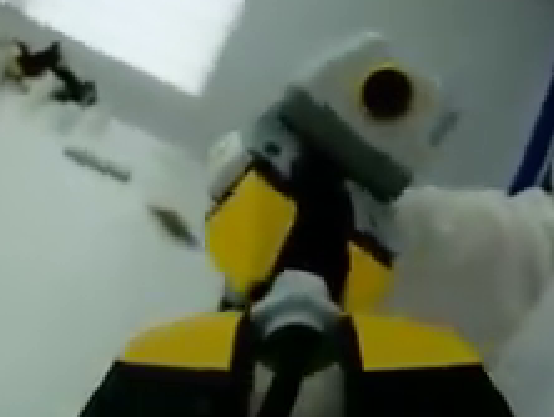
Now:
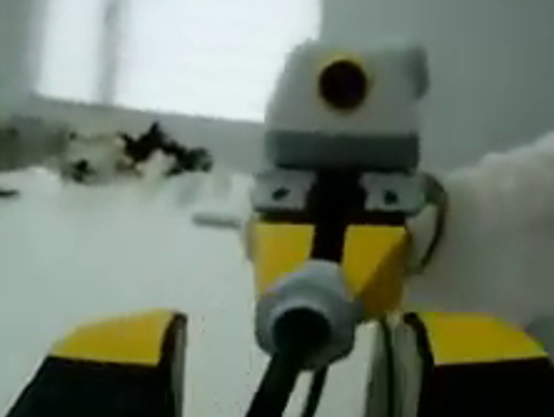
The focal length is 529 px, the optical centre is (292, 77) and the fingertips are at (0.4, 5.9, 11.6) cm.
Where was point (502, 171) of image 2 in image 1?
[440, 209]
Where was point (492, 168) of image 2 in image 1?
[430, 202]
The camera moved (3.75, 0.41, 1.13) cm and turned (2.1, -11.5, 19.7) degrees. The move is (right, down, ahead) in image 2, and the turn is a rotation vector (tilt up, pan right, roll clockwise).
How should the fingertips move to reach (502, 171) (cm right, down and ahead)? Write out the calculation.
In image 1: (440, 209)
Lens distortion: too large to triangulate
Estimated depth ≈ 33.7 cm
Right of the camera ≈ 14.4 cm
Down from the camera ≈ 6.4 cm
From the fingertips = (right, down, depth) - fingertips = (14.4, 6.4, 33.7) - (0.4, 5.9, 11.6) = (14.0, 0.5, 22.1) cm
Between the fingers? no
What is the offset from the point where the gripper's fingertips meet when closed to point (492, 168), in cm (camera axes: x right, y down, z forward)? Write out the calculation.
In image 1: (430, 202)
Lens distortion: too large to triangulate
Estimated depth ≈ 33.9 cm
Right of the camera ≈ 13.7 cm
Down from the camera ≈ 6.2 cm
From the fingertips = (right, down, depth) - fingertips = (13.7, 6.2, 33.9) - (0.4, 5.9, 11.6) = (13.3, 0.3, 22.3) cm
Between the fingers? no
